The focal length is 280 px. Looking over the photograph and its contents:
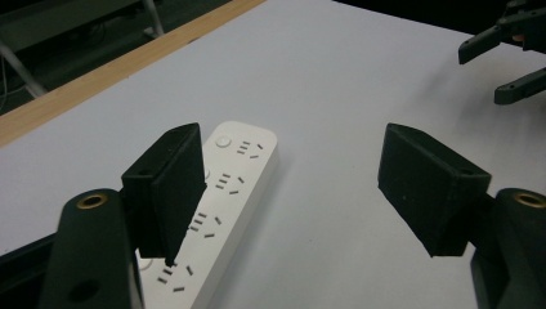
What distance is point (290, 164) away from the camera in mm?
296

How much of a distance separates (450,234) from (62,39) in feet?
7.89

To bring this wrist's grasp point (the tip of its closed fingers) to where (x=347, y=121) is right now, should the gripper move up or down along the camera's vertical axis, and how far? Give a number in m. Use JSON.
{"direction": "up", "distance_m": 0.035}

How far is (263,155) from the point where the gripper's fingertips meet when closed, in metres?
0.16

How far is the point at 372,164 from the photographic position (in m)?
0.29

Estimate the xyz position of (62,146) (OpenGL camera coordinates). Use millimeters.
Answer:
(-246, 10, -324)

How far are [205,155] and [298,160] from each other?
9.7cm

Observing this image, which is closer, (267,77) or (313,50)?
(267,77)

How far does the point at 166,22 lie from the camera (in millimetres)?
1958

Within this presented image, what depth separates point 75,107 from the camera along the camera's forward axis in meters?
0.37

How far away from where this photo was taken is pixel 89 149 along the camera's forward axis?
1.044 feet

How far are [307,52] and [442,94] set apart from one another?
0.20m

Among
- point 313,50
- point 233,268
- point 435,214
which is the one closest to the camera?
point 435,214

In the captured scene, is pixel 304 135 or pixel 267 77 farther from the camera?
pixel 267 77

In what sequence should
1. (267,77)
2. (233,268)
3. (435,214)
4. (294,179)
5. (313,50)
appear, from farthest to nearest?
1. (313,50)
2. (267,77)
3. (294,179)
4. (233,268)
5. (435,214)

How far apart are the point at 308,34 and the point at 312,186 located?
0.31 m

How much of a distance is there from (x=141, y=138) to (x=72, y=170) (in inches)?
3.01

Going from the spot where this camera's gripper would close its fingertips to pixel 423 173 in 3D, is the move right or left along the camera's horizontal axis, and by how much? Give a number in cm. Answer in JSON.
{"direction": "right", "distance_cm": 4.1}

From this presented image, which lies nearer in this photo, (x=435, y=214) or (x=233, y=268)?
(x=435, y=214)

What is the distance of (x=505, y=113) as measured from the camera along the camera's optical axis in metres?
0.33

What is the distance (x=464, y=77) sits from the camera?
379mm

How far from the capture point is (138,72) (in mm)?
418

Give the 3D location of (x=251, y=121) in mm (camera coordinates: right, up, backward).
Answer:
(-26, 40, -339)

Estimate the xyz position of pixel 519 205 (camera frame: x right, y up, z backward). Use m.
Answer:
(0.060, -0.012, -0.068)

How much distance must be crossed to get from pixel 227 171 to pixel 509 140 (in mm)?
306

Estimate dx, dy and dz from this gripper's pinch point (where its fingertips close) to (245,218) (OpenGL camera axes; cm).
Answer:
(-2.9, -5.9, -13.2)

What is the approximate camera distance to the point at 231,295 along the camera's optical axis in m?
0.21
